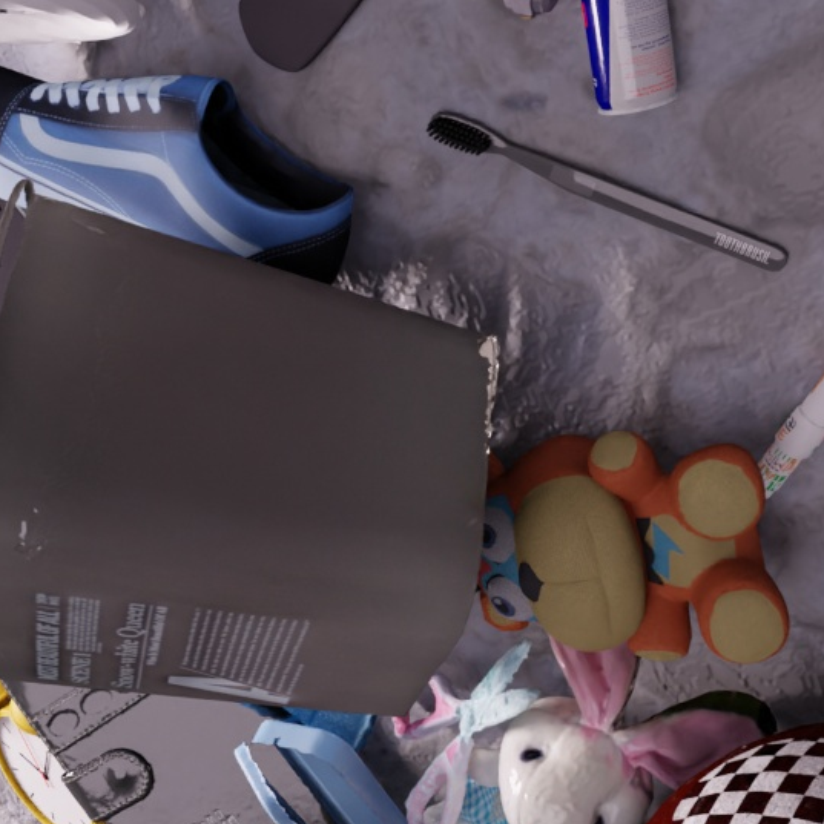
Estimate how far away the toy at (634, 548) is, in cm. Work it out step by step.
Opposite edges: (479, 603), (786, 603)
Physical size parallel to the image plane ~ 14.2 cm
Size in pixels = 786 - 479 = 307 px
Focal length ~ 1410 px
Distance = focal length * physical size / size in pixels = 1410 * 14.2 / 307 = 65.2 cm
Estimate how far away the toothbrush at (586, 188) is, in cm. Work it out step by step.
Opposite edges: (429, 119), (788, 258)
Physical size parallel to the image plane ~ 16.9 cm
Size in pixels = sqrt((788 - 429)**2 + (258 - 119)**2) = 385 px
Distance = focal length * physical size / size in pixels = 1410 * 16.9 / 385 = 61.9 cm
